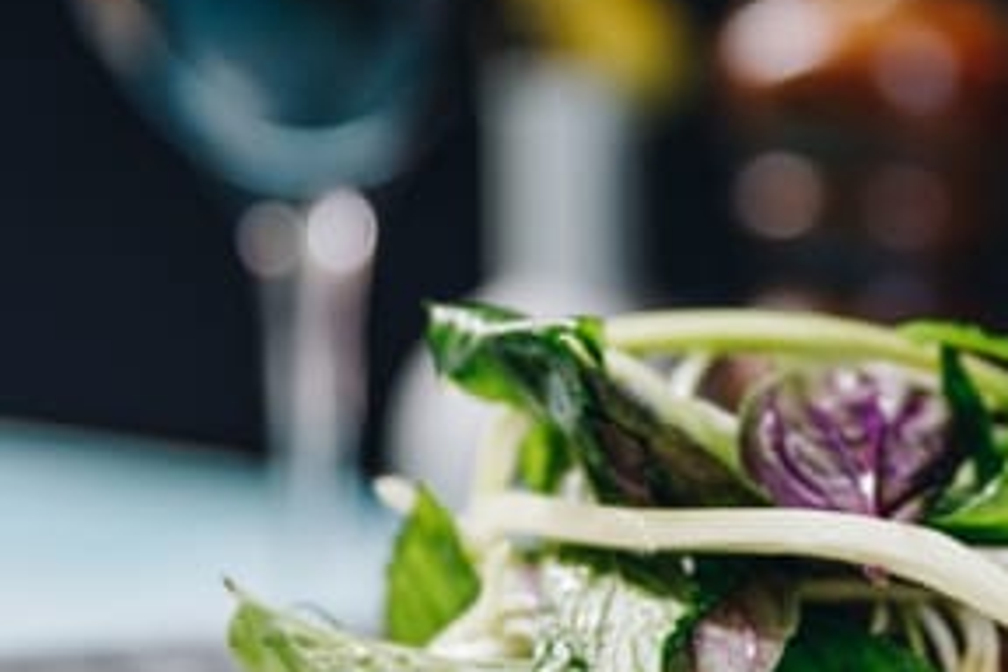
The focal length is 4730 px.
Q1. What is the distance between the camera and the salad greens on top? Roughly is fine.
A1. 50 centimetres

